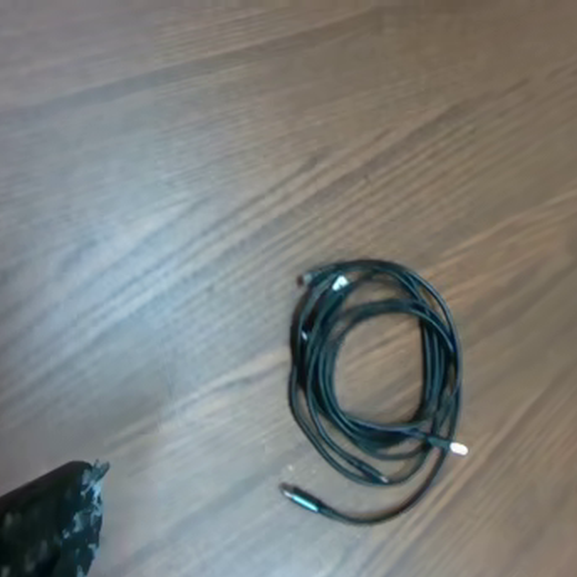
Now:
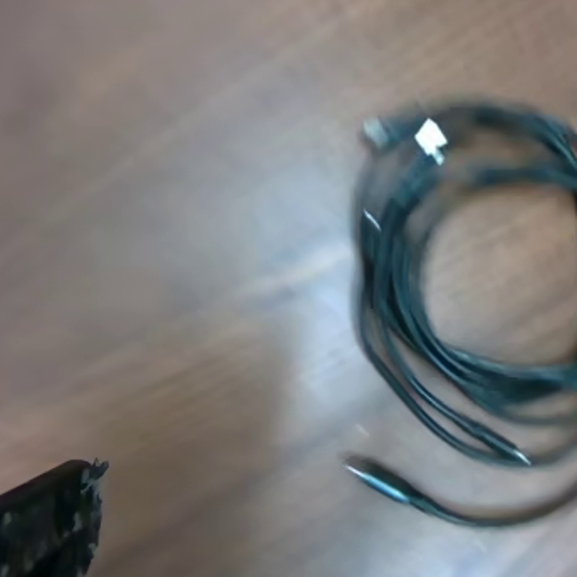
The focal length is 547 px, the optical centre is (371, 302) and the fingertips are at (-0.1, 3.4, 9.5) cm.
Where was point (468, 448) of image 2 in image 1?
[354, 476]
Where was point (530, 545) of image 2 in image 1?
[388, 533]
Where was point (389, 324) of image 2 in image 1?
[312, 400]
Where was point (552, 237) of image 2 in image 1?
[405, 345]
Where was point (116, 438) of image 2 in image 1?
[133, 482]
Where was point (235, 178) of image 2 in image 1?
[217, 306]
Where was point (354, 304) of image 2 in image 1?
[289, 388]
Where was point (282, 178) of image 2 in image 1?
[248, 306]
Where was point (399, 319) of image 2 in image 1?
[318, 396]
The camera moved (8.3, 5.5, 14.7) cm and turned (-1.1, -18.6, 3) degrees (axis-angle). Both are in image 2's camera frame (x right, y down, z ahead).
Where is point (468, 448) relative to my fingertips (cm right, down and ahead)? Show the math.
Match in image 1: (354, 476)
Lens distortion: small
With the camera's turn undone = (354, 476) rotated by (1.1, 18.6, -3) degrees = (545, 468)
Shift in x = 545 - 468 = 77 px
Pixels from centre = 545 - 371 = 174 px
Depth = (focal length × move right - pixels from centre × move ahead) / shift = (547 × 8.3 - 174 × 14.7) / 77 = (4540.1 - 2557.8) / 77 = 1982.3 / 77 = 25.7 cm
Right of the camera = (x - centre x) × depth / focal length = (468 - 371) × 25.7 / 547 = 4.6 cm
Down from the camera = (y - centre y) × depth / focal length = (448 - 302) × 25.7 / 547 = 6.9 cm
Offset = (right, down, depth) - fingertips = (4.6, 6.9, 25.7) - (-0.1, 3.4, 9.5) = (4.7, 3.5, 16.2) cm
Would the fingertips close on that exact spot? no
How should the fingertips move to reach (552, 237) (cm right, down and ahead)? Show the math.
Match in image 1: (405, 345)
Lens distortion: small
With the camera's turn undone = (405, 345) rotated by (1.1, 18.6, -3) degrees = (596, 330)
Shift in y = 330 - 237 = 93 px
Pixels from centre = 330 - 302 = 28 px
Depth = (focal length × move down - pixels from centre × move ahead) / shift = (547 × 5.5 - 28 × 14.7) / 93 = (3008.5 - 411.6) / 93 = 2596.9 / 93 = 27.9 cm
Right of the camera = (x - centre x) × depth / focal length = (552 - 371) × 27.9 / 547 = 9.2 cm
Down from the camera = (y - centre y) × depth / focal length = (237 - 302) × 27.9 / 547 = -3.3 cm
Offset = (right, down, depth) - fingertips = (9.2, -3.3, 27.9) - (-0.1, 3.4, 9.5) = (9.3, -6.7, 18.4) cm
Would the fingertips close on that exact spot? no
